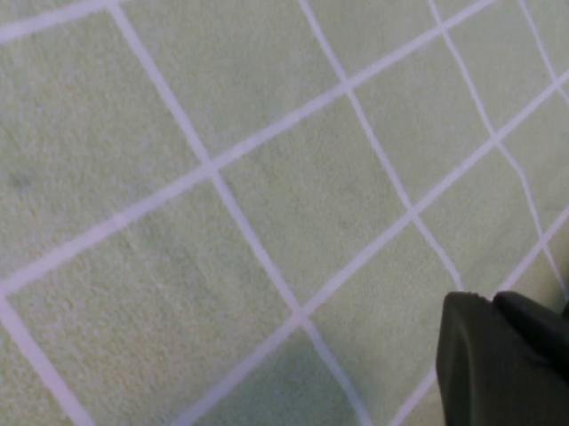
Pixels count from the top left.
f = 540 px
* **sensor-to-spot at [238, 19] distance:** 12.6 centimeters.
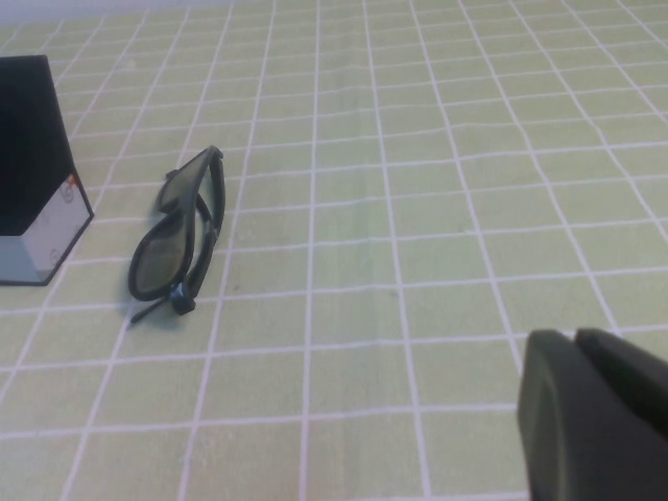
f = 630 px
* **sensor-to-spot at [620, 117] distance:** 46.2 centimeters.
